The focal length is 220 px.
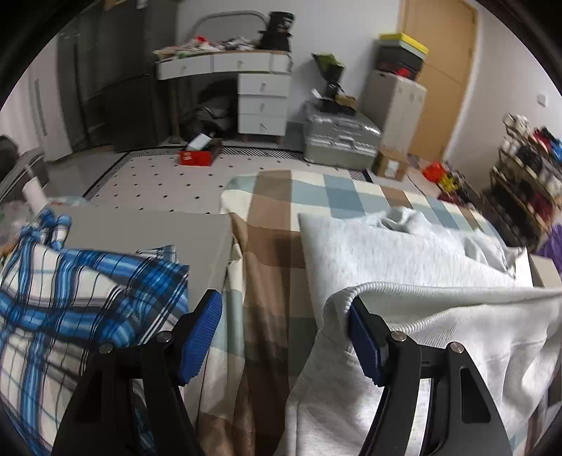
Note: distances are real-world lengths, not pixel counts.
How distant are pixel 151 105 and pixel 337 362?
1.869 metres

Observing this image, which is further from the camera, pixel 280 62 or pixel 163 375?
pixel 280 62

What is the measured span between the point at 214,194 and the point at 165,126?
1.050 m

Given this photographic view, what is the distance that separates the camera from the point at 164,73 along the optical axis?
1021mm

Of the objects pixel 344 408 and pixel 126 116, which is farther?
pixel 126 116

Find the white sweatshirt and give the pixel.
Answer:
(404, 252)

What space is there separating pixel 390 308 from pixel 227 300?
0.428ft

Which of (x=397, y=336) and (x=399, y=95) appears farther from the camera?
(x=399, y=95)

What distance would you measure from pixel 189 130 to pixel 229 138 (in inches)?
13.13

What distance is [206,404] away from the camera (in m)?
0.116

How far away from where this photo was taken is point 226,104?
1373 millimetres

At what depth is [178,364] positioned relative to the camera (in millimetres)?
61

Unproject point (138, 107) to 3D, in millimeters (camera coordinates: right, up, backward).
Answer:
(-1114, 1051, -1170)

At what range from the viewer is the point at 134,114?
3.965 feet

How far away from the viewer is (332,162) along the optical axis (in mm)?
1368

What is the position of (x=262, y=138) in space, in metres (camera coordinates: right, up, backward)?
(-0.154, 0.829, -1.587)

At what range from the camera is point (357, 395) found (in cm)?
9.1

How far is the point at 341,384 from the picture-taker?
0.308 ft
